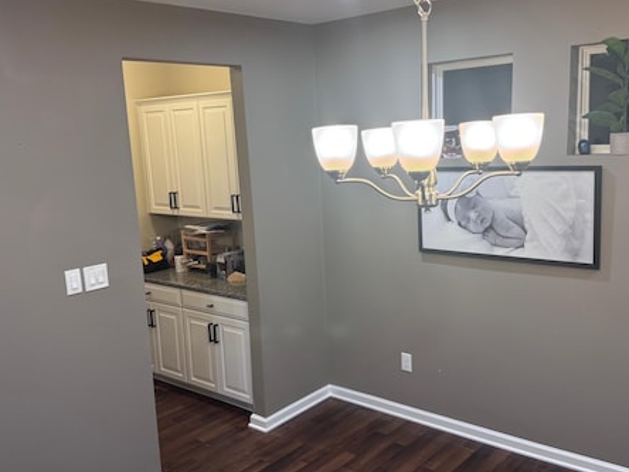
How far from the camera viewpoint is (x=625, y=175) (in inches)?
116

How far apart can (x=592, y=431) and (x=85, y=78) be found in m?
3.13

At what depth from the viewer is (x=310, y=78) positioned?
4.06 metres

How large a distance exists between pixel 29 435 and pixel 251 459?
1.28m

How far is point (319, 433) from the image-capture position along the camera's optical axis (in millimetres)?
3940

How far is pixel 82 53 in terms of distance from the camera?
2945 mm

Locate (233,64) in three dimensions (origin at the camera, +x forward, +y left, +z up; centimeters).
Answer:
(359, 47, 99)

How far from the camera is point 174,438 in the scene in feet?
12.9

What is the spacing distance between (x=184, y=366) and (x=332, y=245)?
4.59 ft

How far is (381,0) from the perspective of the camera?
3.39m

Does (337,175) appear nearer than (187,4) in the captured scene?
Yes

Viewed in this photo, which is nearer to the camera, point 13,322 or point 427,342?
point 13,322

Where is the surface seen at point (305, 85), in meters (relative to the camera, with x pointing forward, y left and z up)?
(4.03, 0.06, 0.98)

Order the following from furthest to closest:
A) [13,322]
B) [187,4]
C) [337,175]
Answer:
[187,4], [13,322], [337,175]

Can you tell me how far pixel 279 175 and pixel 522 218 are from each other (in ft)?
4.94

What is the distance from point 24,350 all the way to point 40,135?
0.97 m

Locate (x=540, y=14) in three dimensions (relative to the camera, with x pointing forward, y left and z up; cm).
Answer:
(310, -115, 112)

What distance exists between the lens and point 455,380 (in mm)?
3763

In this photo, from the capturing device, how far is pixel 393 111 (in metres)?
3.75

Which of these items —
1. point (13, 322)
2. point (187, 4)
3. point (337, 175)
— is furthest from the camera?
point (187, 4)

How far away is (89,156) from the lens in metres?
3.00

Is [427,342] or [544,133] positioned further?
[427,342]

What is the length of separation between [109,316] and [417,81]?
214cm
